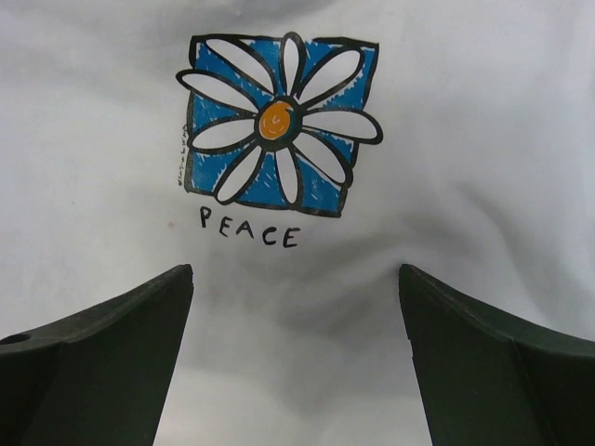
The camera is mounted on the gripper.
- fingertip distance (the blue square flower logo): 62 mm
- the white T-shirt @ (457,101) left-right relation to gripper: Right
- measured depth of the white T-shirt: 133 mm
